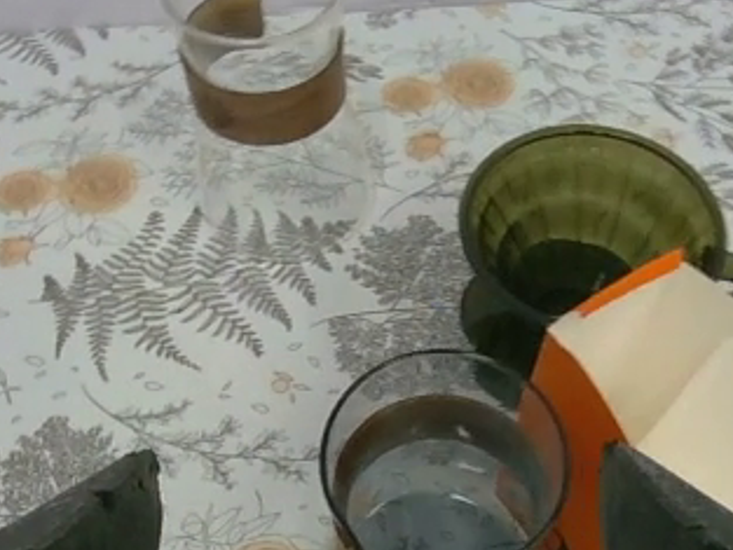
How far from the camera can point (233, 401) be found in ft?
1.368

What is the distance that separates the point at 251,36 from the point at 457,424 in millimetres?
196

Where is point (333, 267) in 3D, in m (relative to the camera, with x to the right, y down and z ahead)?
(-0.016, -0.003, 0.458)

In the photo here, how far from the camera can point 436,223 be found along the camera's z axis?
0.473m

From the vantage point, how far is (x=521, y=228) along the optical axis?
409 mm

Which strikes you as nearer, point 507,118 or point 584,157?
point 584,157

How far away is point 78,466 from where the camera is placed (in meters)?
0.401

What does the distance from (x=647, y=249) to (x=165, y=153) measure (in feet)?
0.854

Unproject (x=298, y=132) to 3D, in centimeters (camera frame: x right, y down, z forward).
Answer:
(-2.9, -6.0, 40.1)

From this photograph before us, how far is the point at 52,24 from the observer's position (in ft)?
1.852

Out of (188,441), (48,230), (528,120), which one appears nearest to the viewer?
(188,441)

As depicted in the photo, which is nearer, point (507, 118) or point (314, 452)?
point (314, 452)

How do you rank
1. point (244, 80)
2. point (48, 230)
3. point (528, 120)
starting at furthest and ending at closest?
point (528, 120)
point (48, 230)
point (244, 80)

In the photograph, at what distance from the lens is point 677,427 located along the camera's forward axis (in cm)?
28.6

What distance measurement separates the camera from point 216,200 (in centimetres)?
48.1

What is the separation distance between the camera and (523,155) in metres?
0.394

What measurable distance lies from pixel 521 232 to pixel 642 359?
0.135 m

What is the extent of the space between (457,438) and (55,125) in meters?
0.324

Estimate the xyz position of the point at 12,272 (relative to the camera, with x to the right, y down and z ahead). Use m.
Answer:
(-0.176, -0.001, 0.463)

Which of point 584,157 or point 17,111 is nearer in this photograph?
point 584,157

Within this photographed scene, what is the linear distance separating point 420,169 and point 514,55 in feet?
0.338

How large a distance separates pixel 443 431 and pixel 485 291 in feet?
0.227

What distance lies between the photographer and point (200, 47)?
14.55 inches
